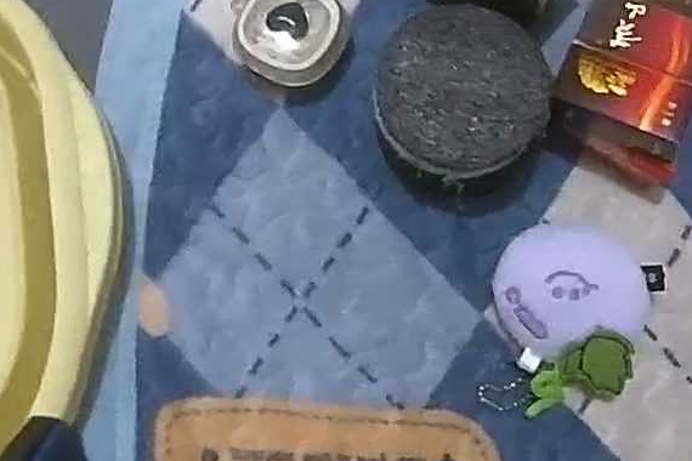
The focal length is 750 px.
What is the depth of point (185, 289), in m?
0.287
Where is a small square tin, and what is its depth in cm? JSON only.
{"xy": [290, 33], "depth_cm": 29.2}
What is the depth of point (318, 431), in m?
0.278
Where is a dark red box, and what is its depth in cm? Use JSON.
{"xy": [645, 61], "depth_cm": 28.7}
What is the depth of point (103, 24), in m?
0.314
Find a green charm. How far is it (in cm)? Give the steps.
Position in the image: (590, 369)
Edge pixels: (525, 383), (634, 358)
Size in pixels = √((634 - 525)² + (383 - 358)²) = 112 px
Actual size ≈ 4.4 cm
Distance = focal length × actual size / size in pixels = 750 × 4.4 / 112 = 29.5 cm
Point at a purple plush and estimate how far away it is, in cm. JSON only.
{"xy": [572, 291], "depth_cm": 28.6}
